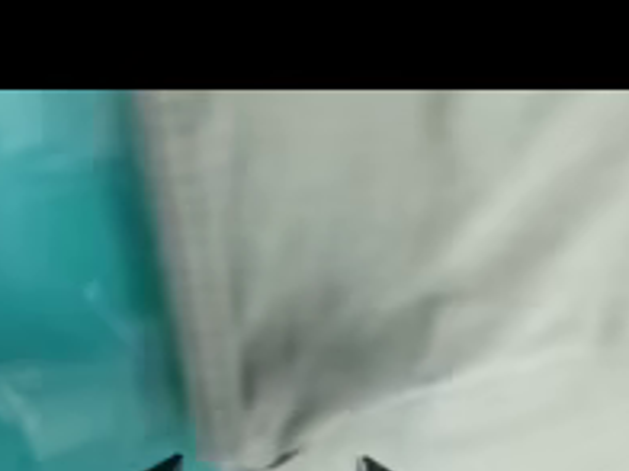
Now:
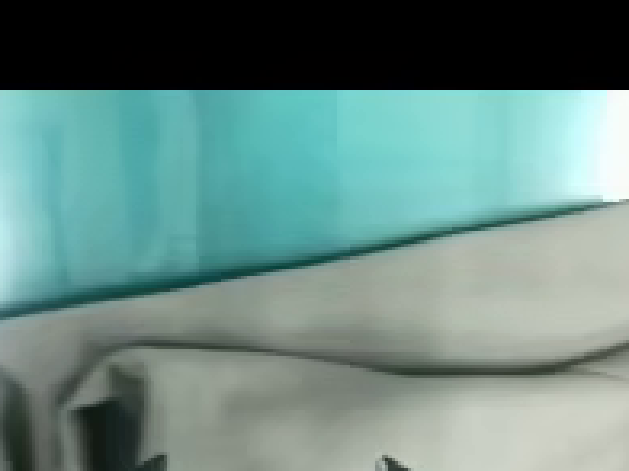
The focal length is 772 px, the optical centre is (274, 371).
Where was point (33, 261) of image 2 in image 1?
out of view
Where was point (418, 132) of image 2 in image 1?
out of view
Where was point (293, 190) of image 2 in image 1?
out of view
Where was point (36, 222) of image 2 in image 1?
out of view
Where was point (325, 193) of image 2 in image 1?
out of view
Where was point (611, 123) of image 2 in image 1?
out of view
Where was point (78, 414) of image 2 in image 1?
out of view
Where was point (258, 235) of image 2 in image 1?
out of view
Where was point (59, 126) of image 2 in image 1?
out of view
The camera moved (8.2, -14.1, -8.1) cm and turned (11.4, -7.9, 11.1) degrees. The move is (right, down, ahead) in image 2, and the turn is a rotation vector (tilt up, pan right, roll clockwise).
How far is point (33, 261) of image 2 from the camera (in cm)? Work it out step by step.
Match in image 1: out of view, so can't triangulate
Estimated depth ≈ 25.5 cm
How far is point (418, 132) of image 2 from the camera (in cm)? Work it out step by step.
Match in image 1: out of view, so can't triangulate
Estimated depth ≈ 28.8 cm
